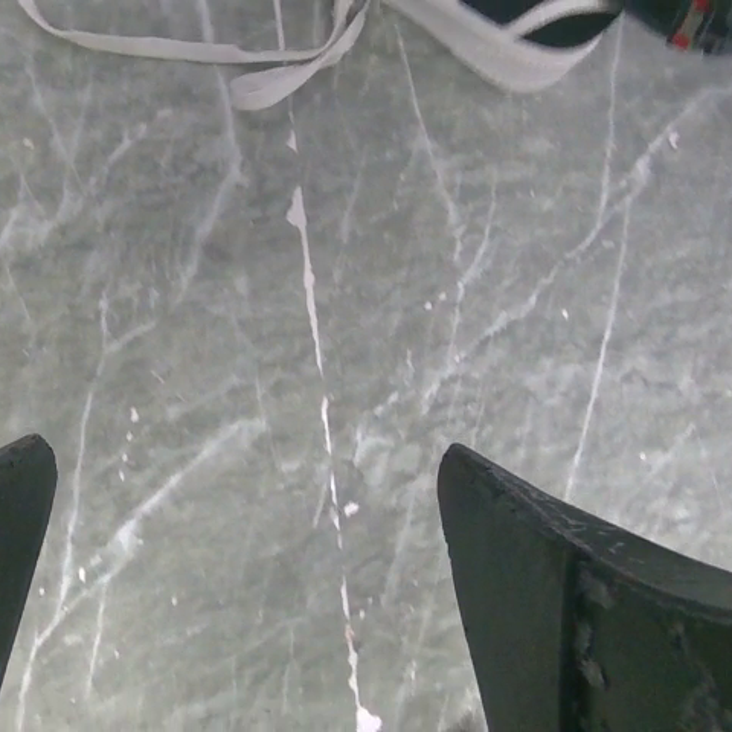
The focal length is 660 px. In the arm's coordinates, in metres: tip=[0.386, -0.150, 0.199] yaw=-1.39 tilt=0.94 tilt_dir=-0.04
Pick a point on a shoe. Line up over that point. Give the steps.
Shoe: pixel (522, 38)
Going straight down, the gripper lands at: (152, 411)
Error right in the picture: about 0.189 m
Error up in the picture: about 0.200 m
Picture right, in the arm's axes = (cos(yaw), sin(yaw)) = (cos(-1.39), sin(-1.39)) = (0.180, -0.984)
Picture up, in the arm's axes = (-sin(yaw), cos(yaw)) = (0.984, 0.180)
Move = error right * picture right + error up * picture up = 0.189 * (0.180, -0.984) + 0.200 * (0.984, 0.180) = (0.231, -0.150) m
New position = tip + move = (0.386, -0.150) + (0.231, -0.150) = (0.617, -0.300) m
Distance to move = sqrt(0.231^2 + (-0.150)^2) = 0.275 m
Lined up to begin with (within 0.02 m)? 0.275 >= 0.02, so no
